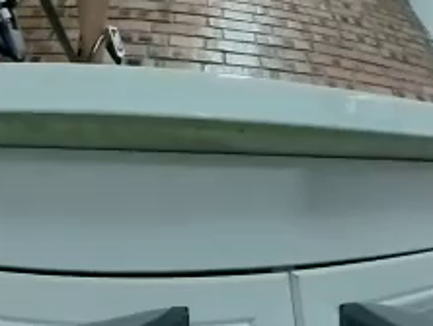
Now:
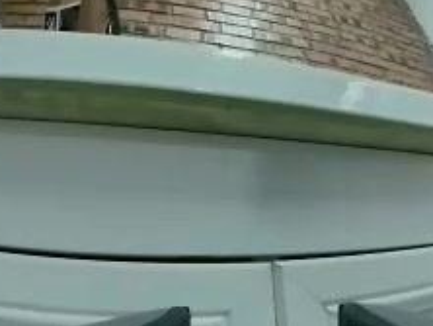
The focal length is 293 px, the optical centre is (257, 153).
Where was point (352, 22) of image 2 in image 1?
[352, 21]
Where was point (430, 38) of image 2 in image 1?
[430, 33]
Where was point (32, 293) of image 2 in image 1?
[65, 312]
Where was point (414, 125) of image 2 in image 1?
[416, 136]
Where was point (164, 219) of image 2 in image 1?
[185, 237]
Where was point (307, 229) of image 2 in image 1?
[317, 240]
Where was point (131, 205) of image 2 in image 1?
[153, 226]
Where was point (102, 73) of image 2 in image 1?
[120, 103]
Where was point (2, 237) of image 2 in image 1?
[33, 261]
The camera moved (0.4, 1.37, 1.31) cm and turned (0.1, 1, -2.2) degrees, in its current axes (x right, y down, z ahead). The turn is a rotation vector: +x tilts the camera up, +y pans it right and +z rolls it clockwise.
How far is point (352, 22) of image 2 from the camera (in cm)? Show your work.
In image 1: (352, 21)
Lens distortion: too large to triangulate
Depth by eye ≈ 129.3 cm
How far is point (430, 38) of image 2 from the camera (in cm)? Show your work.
In image 1: (430, 33)
Lens distortion: too large to triangulate
Depth by eye ≈ 153.4 cm
